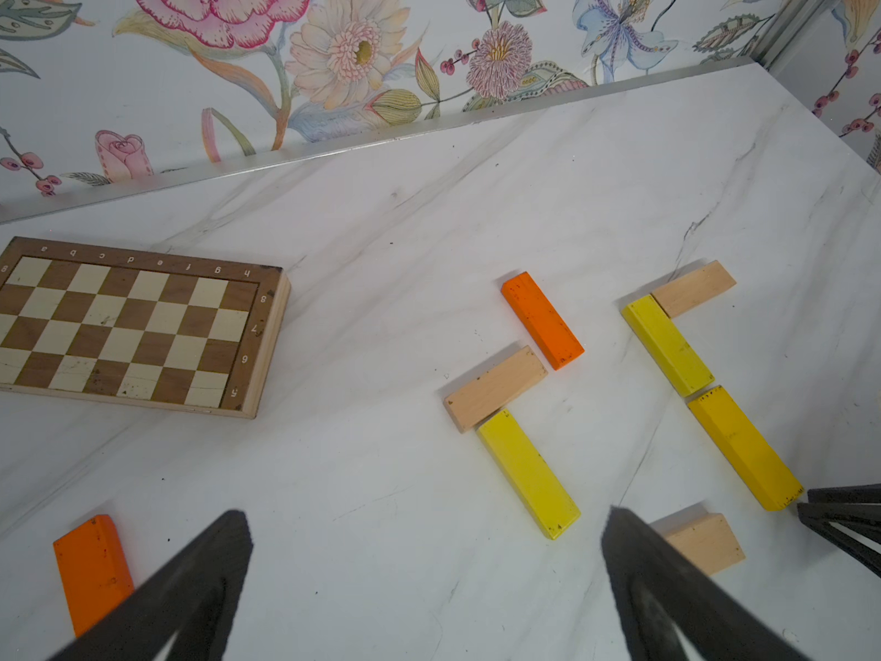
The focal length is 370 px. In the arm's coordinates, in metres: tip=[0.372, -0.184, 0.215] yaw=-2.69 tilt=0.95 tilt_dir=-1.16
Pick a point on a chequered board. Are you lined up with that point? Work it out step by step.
Chequered board: pixel (115, 326)
Going straight down, the gripper lands at: (414, 530)
Error right in the image ≈ -0.242 m
Error up in the image ≈ 0.136 m
Image right, in the arm's axes = (cos(yaw), sin(yaw)) = (cos(-2.69), sin(-2.69)) = (-0.900, -0.436)
Image up, in the arm's axes = (-sin(yaw), cos(yaw)) = (0.436, -0.900)
Move = error right · image right + error up · image up = -0.242 · (-0.900, -0.436) + 0.136 · (0.436, -0.900) = (0.277, -0.017) m
New position = tip + move = (0.372, -0.184) + (0.277, -0.017) = (0.649, -0.201) m
Length of the move = √(0.277² + (-0.017)²) = 0.278 m
Lined up (within 0.02 m)? 0.278 ≥ 0.02, so no
